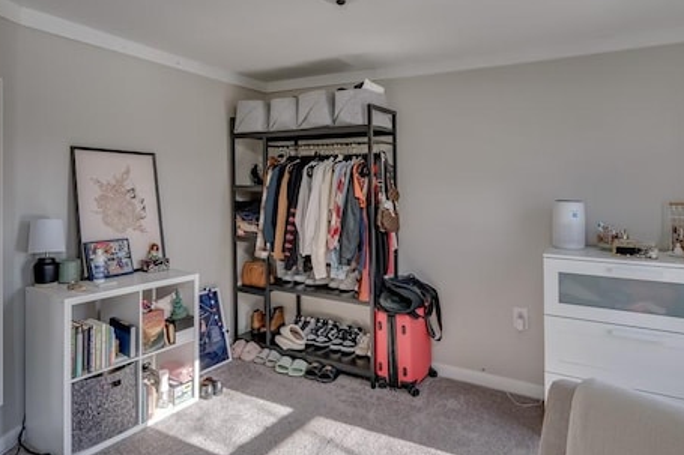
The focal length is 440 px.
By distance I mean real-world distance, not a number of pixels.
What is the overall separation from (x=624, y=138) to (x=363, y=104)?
1.61 meters

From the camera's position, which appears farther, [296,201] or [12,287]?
[296,201]

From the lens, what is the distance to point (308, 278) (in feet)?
11.2

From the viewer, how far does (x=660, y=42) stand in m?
2.51

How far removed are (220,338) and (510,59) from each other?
2.86 metres

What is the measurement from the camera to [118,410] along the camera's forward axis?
2.33 m

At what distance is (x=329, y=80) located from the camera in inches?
137

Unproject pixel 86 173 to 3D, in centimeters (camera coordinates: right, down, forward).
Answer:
(-149, -32, 248)

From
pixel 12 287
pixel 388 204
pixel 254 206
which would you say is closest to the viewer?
pixel 12 287

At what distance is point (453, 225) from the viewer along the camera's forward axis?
319 cm

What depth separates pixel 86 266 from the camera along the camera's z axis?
245 centimetres

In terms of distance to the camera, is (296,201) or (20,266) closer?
(20,266)

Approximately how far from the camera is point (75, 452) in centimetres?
217

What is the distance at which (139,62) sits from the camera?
108 inches

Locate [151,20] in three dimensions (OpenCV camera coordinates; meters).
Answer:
(-1.05, -1.15, 2.29)

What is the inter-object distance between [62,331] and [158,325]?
0.57 m

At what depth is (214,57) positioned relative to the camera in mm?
3003

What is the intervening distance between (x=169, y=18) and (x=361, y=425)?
2.49 metres

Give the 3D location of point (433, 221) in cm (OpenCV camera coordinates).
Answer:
(67, -6, 325)

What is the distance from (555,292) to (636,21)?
1547mm

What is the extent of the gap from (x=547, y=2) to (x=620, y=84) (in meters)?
0.89

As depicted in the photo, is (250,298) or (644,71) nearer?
(644,71)

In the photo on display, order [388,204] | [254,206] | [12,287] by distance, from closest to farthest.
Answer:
[12,287] → [388,204] → [254,206]
